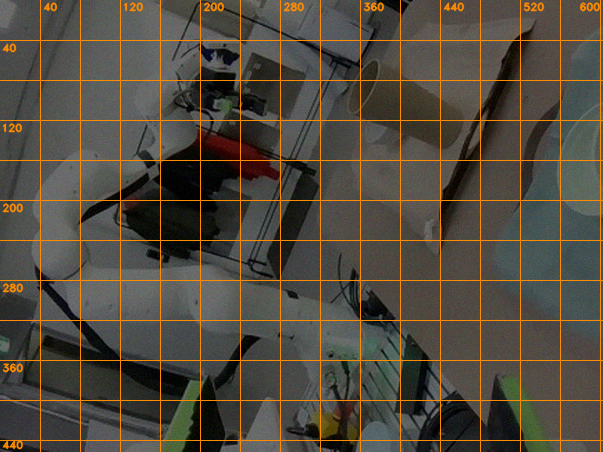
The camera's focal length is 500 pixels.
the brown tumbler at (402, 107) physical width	7.3 centimetres
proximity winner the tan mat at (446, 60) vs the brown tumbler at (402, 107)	the brown tumbler
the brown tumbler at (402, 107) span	17.1 centimetres
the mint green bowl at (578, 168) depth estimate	43.4 centimetres
